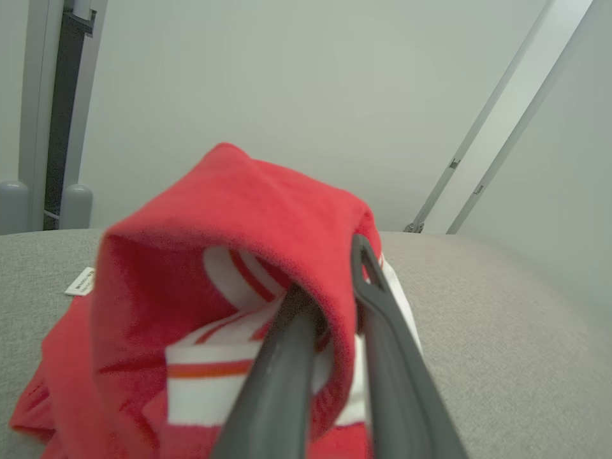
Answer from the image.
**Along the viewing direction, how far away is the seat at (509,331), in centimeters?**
36.6 cm

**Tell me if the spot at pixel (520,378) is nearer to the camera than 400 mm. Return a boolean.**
true

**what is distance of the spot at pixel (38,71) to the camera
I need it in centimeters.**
42.5 cm

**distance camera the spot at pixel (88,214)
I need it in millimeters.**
561 mm

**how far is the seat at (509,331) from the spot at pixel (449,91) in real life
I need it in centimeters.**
74.9 cm

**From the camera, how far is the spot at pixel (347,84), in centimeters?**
68.0 cm

